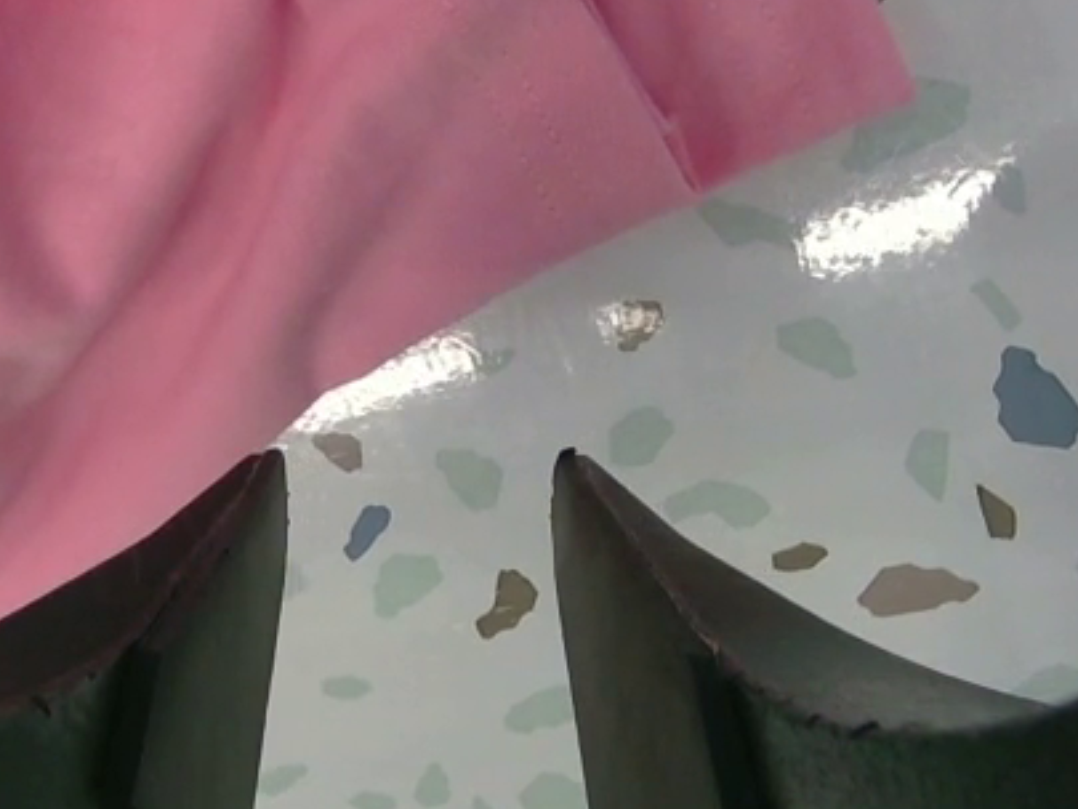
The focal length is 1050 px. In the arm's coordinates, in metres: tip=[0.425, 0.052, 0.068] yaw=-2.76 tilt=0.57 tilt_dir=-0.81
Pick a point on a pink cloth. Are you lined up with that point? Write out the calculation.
Pink cloth: at (147, 54)
Spot straight below the gripper: (487, 345)
Gap right in the picture ~ -0.051 m
Gap up in the picture ~ 0.056 m
Picture right, in the arm's axes = (cos(yaw), sin(yaw)) = (cos(-2.76), sin(-2.76)) = (-0.928, -0.372)
Picture up, in the arm's axes = (-sin(yaw), cos(yaw)) = (0.372, -0.928)
Move = gap right * picture right + gap up * picture up = -0.051 * (-0.928, -0.372) + 0.056 * (0.372, -0.928) = (0.068, -0.033) m
Goal = tip + move = (0.425, 0.052) + (0.068, -0.033) = (0.493, 0.019) m
Length of the move = sqrt(0.068**2 + (-0.033)**2) = 0.076 m
Lined up (within 0.02 m)? 0.076 >= 0.02, so no
